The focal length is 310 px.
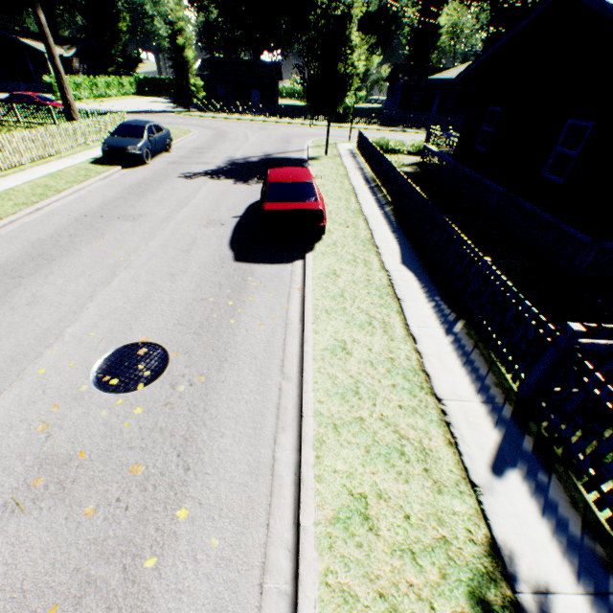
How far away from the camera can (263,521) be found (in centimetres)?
344

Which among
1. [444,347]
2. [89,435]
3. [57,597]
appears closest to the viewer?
[57,597]

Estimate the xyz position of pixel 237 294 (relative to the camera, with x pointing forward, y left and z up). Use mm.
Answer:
(6910, 1566, 270)

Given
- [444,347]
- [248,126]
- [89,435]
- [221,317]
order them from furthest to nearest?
[248,126] → [221,317] → [444,347] → [89,435]

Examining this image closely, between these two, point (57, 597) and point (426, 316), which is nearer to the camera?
point (57, 597)

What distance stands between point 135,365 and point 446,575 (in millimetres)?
4993

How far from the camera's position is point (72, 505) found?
11.2 feet

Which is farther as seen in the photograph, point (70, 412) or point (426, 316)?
point (426, 316)

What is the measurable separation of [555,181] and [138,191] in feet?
47.9

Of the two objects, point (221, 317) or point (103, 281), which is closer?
point (221, 317)

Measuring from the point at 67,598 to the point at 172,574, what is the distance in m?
0.91

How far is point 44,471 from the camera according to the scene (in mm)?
3686

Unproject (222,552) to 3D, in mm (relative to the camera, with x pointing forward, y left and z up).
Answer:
(3189, 872, -2557)

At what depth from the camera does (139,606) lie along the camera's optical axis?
9.27ft

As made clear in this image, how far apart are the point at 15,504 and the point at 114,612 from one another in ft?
5.60

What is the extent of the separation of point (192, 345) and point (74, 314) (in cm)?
259

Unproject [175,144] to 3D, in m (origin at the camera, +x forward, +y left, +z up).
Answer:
(20.22, 8.62, 10.71)

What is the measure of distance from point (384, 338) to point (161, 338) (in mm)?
4163

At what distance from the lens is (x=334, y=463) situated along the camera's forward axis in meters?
3.89

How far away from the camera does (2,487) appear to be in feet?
11.6

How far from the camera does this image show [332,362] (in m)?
5.28

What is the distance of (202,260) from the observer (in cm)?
805

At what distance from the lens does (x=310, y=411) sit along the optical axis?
448cm
